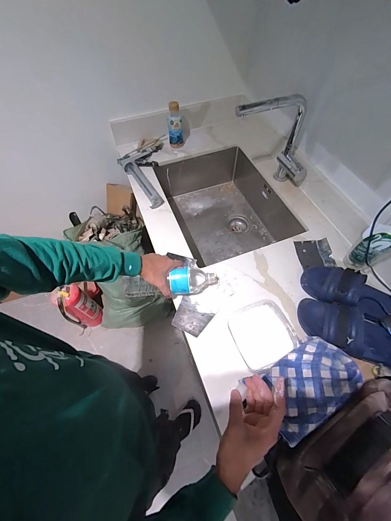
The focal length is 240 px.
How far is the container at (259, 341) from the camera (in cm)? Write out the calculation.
Endpoints: (241, 308), (273, 365)
Physical span ~ 16.9 cm
Apparent span = sqrt((273 - 241)**2 + (365 - 308)**2) = 65 px
Depth = focal length * physical span / apparent span = 240 * 16.9 / 65 = 62.4 cm
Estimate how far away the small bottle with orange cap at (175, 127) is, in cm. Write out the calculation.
Endpoints: (173, 101), (177, 148)
Physical span ~ 19.6 cm
Apparent span = sqrt((177 - 173)**2 + (148 - 101)**2) = 47 px
Depth = focal length * physical span / apparent span = 240 * 19.6 / 47 = 100.1 cm
